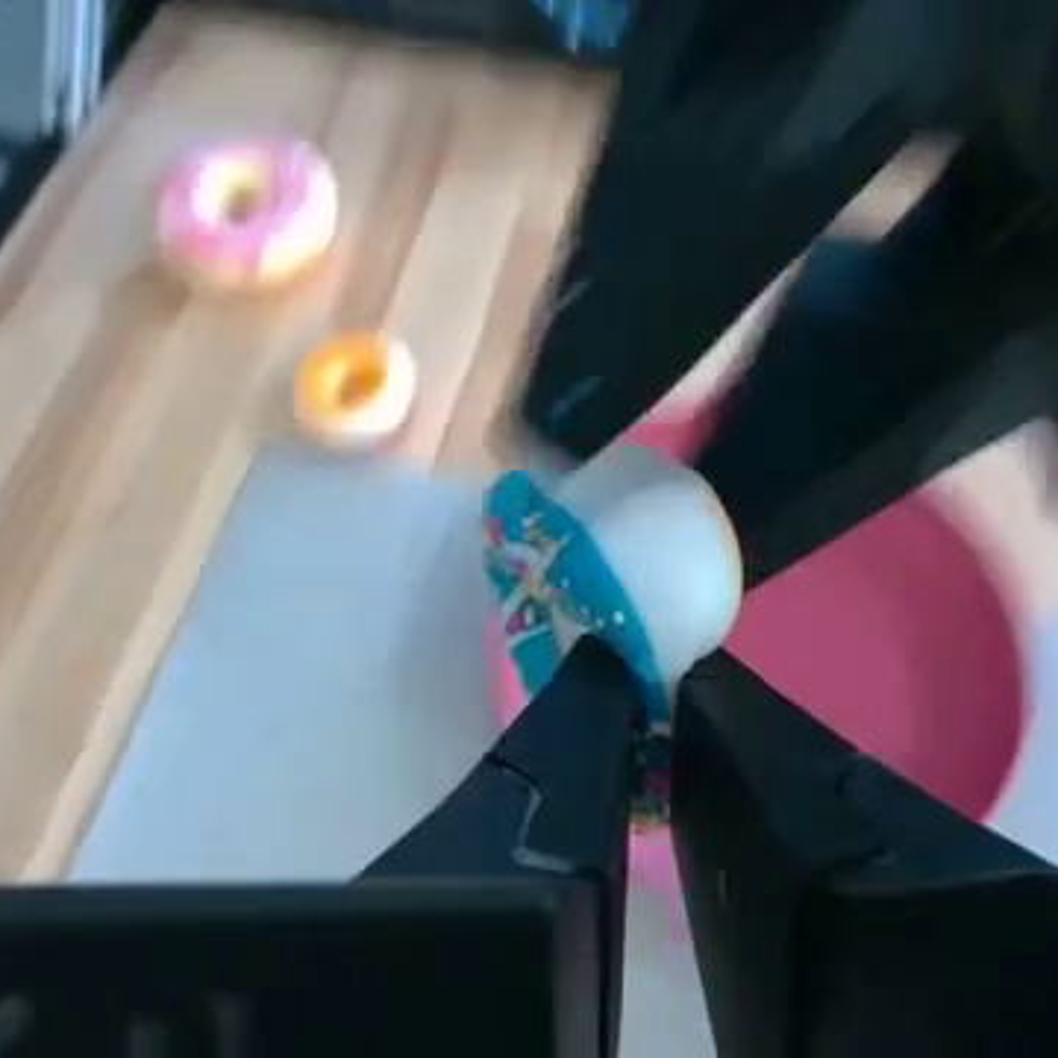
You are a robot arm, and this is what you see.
would the small donut at x=254, y=195 be more than 1.7 inches across
Answer in JSON. Answer: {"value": true}
Please tell me the depth of the small donut at x=254, y=195 as seen from the camera. In inches, please. Answer in JSON. Answer: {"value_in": 17.6}
